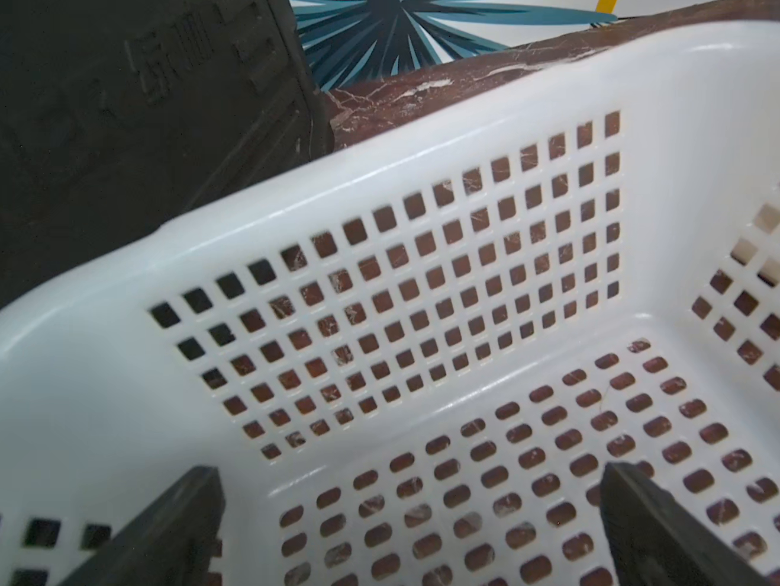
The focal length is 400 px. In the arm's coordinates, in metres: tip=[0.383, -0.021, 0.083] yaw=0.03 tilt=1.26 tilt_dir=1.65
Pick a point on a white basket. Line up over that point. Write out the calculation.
White basket: pixel (419, 375)
Going straight down, the gripper lands at: (441, 544)
Gap right in the image: about -0.003 m
Gap up in the image: about 0.052 m
Image right, in the arm's axes = (cos(yaw), sin(yaw)) = (cos(0.03), sin(0.03)) = (1.000, 0.030)
Image up, in the arm's axes = (-sin(yaw), cos(yaw)) = (-0.030, 1.000)
Move = gap right * image right + gap up * image up = -0.003 * (1.000, 0.030) + 0.052 * (-0.030, 1.000) = (-0.005, 0.052) m
Goal = tip + move = (0.383, -0.021) + (-0.005, 0.052) = (0.378, 0.031) m
Distance to move = sqrt((-0.005)^2 + 0.052^2) = 0.052 m
Lined up to begin with (within 0.02 m)? 0.052 >= 0.02, so no
